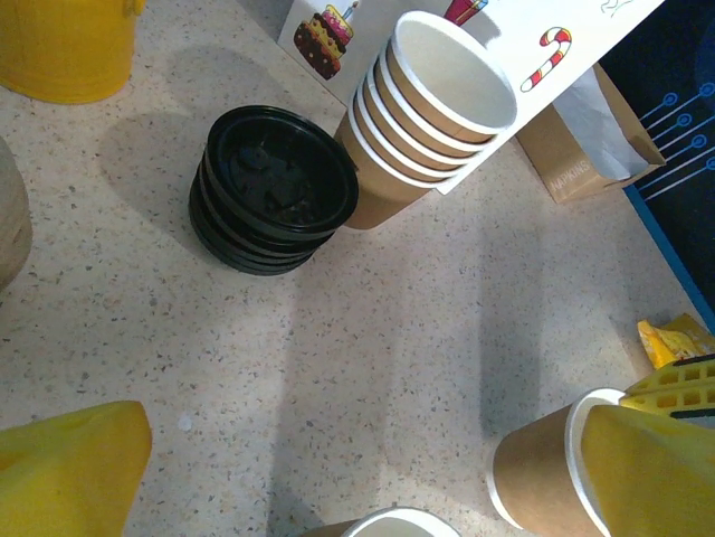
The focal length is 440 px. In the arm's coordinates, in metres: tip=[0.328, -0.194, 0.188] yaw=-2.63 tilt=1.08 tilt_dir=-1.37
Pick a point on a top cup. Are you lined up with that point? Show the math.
Top cup: pixel (442, 72)
Spot straight below the gripper: (198, 479)
Error right in the picture ≈ 0.087 m
Error up in the picture ≈ 0.239 m
Picture right, in the arm's axes = (cos(yaw), sin(yaw)) = (cos(-2.63), sin(-2.63)) = (-0.872, -0.490)
Picture up, in the arm's axes = (-sin(yaw), cos(yaw)) = (0.490, -0.872)
Move = error right * picture right + error up * picture up = 0.087 * (-0.872, -0.490) + 0.239 * (0.490, -0.872) = (0.041, -0.251) m
New position = tip + move = (0.328, -0.194) + (0.041, -0.251) = (0.369, -0.445) m
Length of the move = sqrt(0.041^2 + (-0.251)^2) = 0.254 m
Lined up (within 0.02 m)? 0.254 >= 0.02, so no
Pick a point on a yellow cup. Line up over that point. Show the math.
Yellow cup: pixel (65, 49)
Spot straight below the gripper: (198, 479)
Error right in the picture ≈ -0.124 m
Error up in the picture ≈ 0.212 m
Picture right, in the arm's axes = (cos(yaw), sin(yaw)) = (cos(-2.63), sin(-2.63)) = (-0.872, -0.490)
Picture up, in the arm's axes = (-sin(yaw), cos(yaw)) = (0.490, -0.872)
Move = error right * picture right + error up * picture up = -0.124 * (-0.872, -0.490) + 0.212 * (0.490, -0.872) = (0.212, -0.124) m
New position = tip + move = (0.328, -0.194) + (0.212, -0.124) = (0.540, -0.318) m
Length of the move = sqrt(0.212^2 + (-0.124)^2) = 0.246 m
Lined up to begin with (within 0.02 m)? 0.246 >= 0.02, so no
